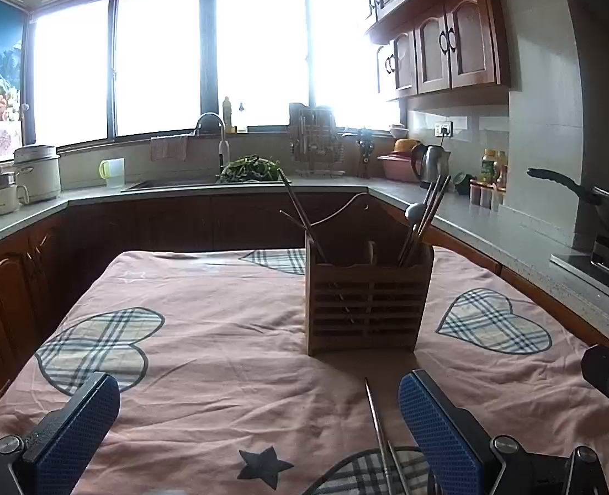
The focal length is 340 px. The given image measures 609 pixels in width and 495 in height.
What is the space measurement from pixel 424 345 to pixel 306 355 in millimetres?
163

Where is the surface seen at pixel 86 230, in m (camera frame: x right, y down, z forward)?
(-1.034, -0.101, 1.393)

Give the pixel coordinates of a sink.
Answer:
(175, 183)

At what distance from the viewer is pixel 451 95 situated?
1.380 meters

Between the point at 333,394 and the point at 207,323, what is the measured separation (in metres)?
0.213

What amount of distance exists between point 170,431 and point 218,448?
0.049m

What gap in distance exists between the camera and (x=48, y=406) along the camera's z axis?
0.822 ft

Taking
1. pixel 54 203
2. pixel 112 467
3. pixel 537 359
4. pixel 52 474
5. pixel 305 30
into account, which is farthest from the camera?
pixel 305 30

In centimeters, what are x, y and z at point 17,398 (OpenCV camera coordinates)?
(-30.8, 16.2, 24.4)

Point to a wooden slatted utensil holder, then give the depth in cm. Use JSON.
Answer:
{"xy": [364, 300], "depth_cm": 39.0}

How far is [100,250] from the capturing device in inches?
56.34

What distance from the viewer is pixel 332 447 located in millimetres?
261

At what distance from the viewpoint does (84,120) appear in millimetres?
1895

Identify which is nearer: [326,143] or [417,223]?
[417,223]

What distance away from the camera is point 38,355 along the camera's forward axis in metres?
0.334

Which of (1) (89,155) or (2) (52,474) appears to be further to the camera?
(1) (89,155)

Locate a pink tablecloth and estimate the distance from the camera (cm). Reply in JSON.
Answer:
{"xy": [217, 355], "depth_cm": 38.4}

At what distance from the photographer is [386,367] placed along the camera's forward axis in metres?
0.381

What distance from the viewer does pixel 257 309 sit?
504 mm

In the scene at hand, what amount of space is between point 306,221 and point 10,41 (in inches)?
101.27
